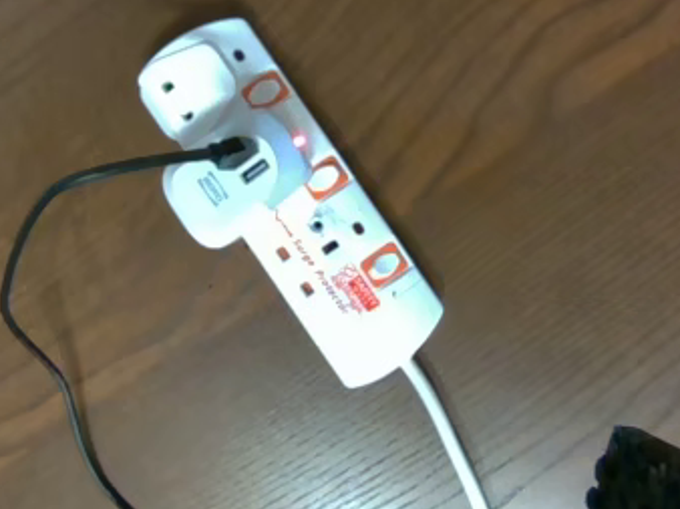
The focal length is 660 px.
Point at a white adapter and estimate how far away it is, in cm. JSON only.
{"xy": [288, 202], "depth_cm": 33.8}
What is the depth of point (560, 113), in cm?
33.5
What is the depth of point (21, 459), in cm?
41.9
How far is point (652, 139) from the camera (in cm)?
32.8
